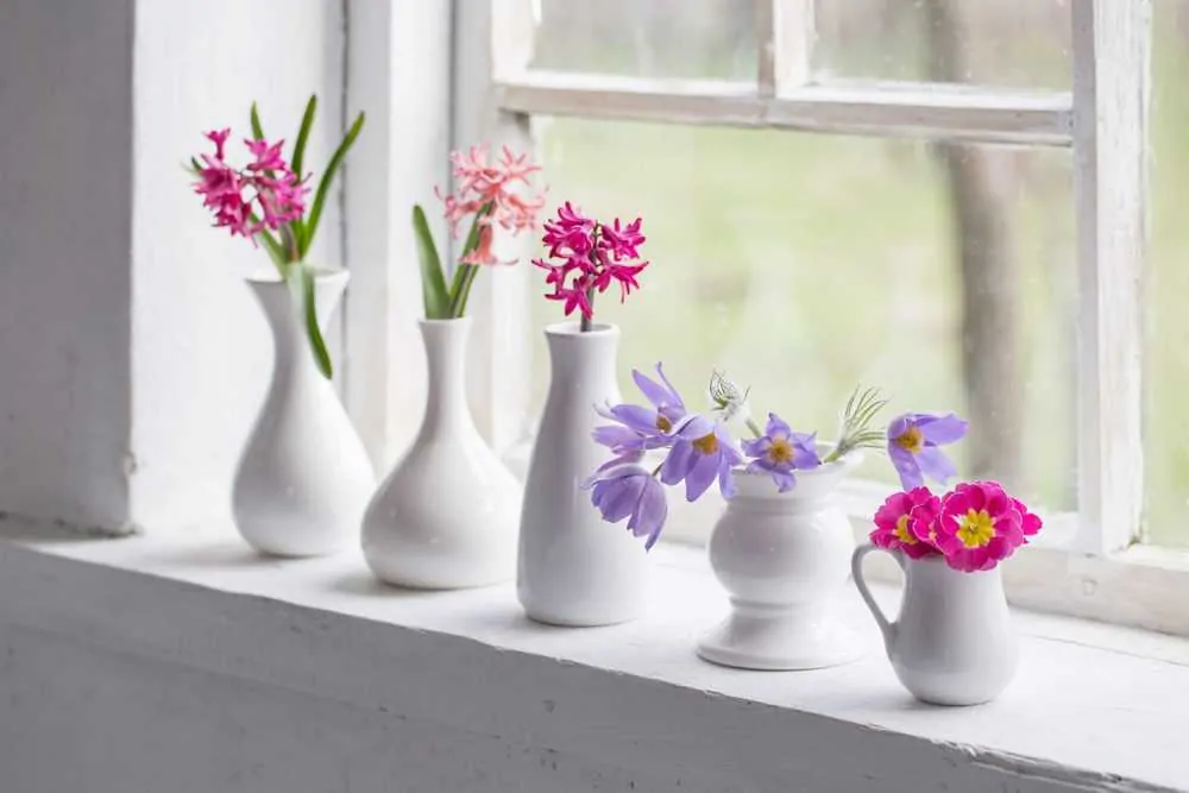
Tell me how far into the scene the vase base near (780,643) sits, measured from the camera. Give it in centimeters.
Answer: Estimated at 139 centimeters.
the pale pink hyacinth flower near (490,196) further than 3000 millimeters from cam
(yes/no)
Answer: No.
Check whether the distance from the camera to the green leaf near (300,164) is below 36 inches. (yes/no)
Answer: No.
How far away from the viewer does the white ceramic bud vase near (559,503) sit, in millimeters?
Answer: 1439 millimeters or so.
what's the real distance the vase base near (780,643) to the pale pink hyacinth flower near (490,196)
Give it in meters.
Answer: approx 0.29 meters
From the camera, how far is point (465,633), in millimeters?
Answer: Approximately 1446 millimeters.
